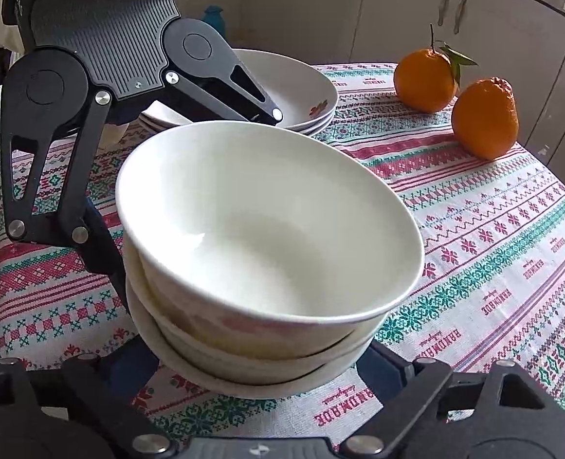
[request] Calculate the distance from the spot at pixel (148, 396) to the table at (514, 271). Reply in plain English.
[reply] ~27.9 centimetres
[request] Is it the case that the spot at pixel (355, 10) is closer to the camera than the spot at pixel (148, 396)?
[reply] No
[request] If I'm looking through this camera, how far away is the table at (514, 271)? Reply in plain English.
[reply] Around 25.2 centimetres.
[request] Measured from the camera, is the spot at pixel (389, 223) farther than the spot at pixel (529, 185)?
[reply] No
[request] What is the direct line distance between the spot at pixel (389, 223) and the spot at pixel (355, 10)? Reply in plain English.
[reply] Looks like 134.3 centimetres.
